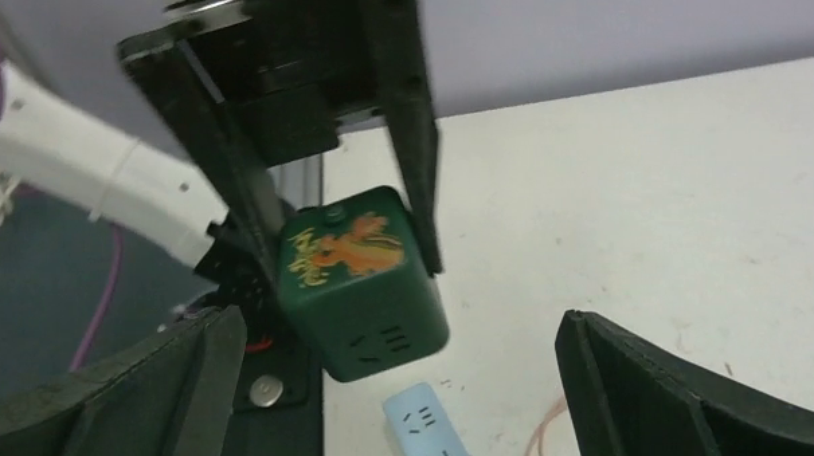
[request] are the fingers sitting to the right of the green plug cube at <357, 293>?
(A) No
(B) Yes
[reply] (B)
[request] Picture the gripper moving 1 inch forward the way it points: would its fingertips end up short of the green plug cube at <357, 293>?
(A) Yes
(B) No
[reply] (A)
